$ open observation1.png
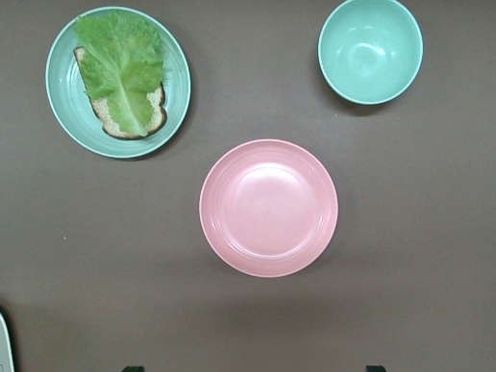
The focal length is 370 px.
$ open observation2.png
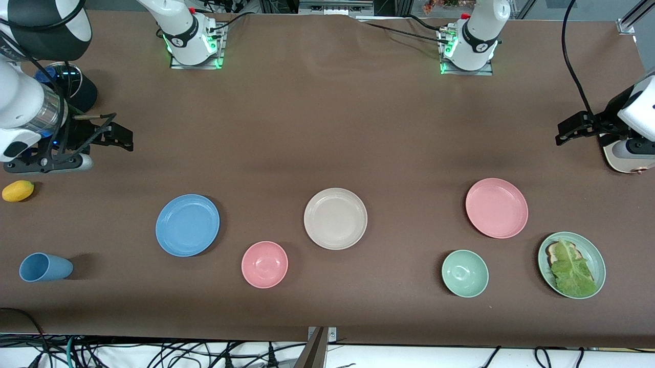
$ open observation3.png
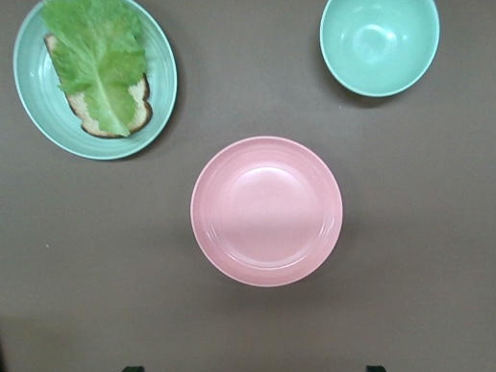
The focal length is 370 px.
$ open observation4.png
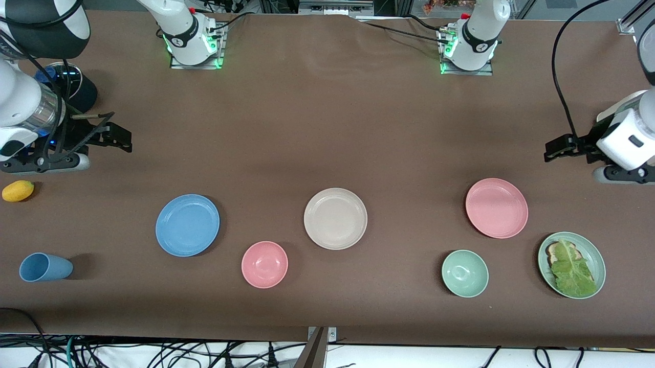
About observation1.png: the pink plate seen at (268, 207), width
Approx. 19.9 centimetres.

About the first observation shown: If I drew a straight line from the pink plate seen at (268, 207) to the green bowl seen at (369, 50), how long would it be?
Approx. 26.3 centimetres.

